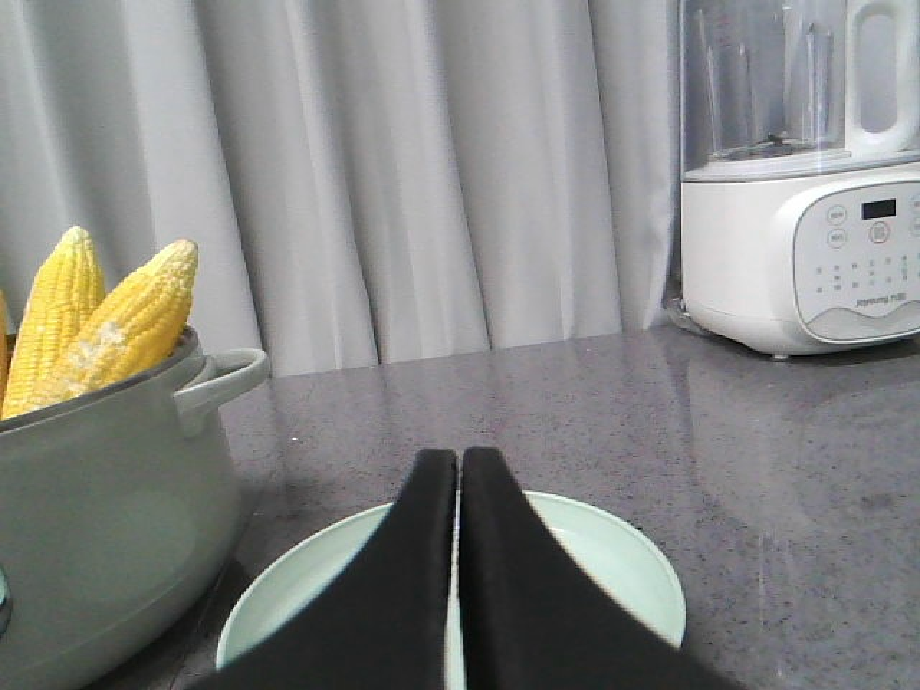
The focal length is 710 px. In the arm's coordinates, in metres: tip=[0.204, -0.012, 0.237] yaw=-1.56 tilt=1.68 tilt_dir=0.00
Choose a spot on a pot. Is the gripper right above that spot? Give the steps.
Pot: pixel (120, 492)
Going straight down, the gripper lands: below the picture
Error right in the picture ≈ -0.150 m
Error up in the picture ≈ 0.176 m
Picture right, in the arm's axes = (cos(yaw), sin(yaw)) = (cos(-1.56), sin(-1.56)) = (0.011, -1.000)
Picture up, in the arm's axes = (-sin(yaw), cos(yaw)) = (1.000, 0.011)
Move = error right * picture right + error up * picture up = -0.150 * (0.011, -1.000) + 0.176 * (1.000, 0.011) = (0.174, 0.152) m
Goal = tip + move = (0.204, -0.012) + (0.174, 0.152) = (0.378, 0.140) m
Distance to move = sqrt(0.174^2 + 0.152^2) = 0.231 m
Lined up (within 0.02 m)? 0.231 >= 0.02, so no
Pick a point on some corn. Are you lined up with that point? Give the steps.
Corn: pixel (68, 291)
Going straight down, the gripper lands: below the picture
Error right in the picture ≈ -0.232 m
Error up in the picture ≈ 0.321 m
Picture right, in the arm's axes = (cos(yaw), sin(yaw)) = (cos(-1.56), sin(-1.56)) = (0.011, -1.000)
Picture up, in the arm's axes = (-sin(yaw), cos(yaw)) = (1.000, 0.011)
Move = error right * picture right + error up * picture up = -0.232 * (0.011, -1.000) + 0.321 * (1.000, 0.011) = (0.318, 0.236) m
Goal = tip + move = (0.204, -0.012) + (0.318, 0.236) = (0.522, 0.224) m
Distance to move = sqrt(0.318^2 + 0.236^2) = 0.396 m
Lined up (within 0.02 m)? 0.396 >= 0.02, so no
